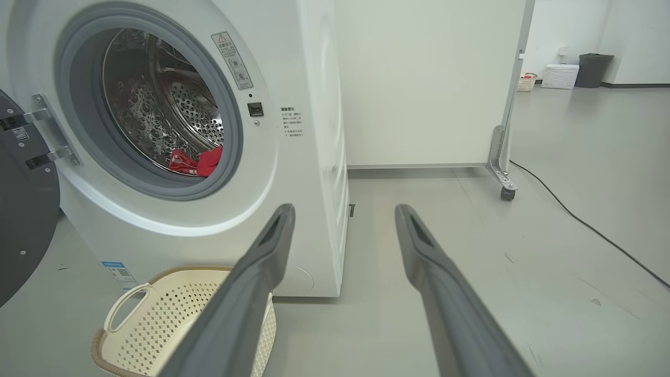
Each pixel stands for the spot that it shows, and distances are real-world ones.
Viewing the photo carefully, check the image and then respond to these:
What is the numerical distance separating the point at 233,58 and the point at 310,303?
529mm

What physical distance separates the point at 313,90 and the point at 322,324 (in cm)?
48.1

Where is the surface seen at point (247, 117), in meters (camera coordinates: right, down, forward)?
(-0.136, -0.144, 0.402)

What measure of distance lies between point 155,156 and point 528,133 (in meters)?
1.834

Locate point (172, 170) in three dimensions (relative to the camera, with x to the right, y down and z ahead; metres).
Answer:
(-0.348, -0.080, 0.548)

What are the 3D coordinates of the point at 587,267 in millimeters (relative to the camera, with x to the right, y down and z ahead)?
(658, 155, 633)

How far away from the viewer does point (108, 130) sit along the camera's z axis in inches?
19.43

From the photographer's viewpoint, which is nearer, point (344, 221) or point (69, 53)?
point (69, 53)

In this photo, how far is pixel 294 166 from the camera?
1.379 ft

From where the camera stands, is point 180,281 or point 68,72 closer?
point 68,72

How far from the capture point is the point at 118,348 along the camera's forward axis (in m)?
0.434

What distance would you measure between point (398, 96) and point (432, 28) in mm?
220

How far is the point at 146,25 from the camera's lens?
1.143 feet

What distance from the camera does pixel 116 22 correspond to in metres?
0.348

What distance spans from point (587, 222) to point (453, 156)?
1.552ft

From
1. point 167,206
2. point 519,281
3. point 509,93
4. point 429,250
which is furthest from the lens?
point 509,93

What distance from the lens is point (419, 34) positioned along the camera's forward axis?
808mm

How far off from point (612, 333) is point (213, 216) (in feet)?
2.779

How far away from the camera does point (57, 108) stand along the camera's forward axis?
421 millimetres

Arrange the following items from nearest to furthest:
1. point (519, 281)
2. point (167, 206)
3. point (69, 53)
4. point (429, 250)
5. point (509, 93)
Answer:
point (429, 250), point (69, 53), point (167, 206), point (519, 281), point (509, 93)

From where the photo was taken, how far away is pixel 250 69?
0.365 metres

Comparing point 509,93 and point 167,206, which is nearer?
point 167,206

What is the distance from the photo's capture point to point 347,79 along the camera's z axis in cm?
90.7
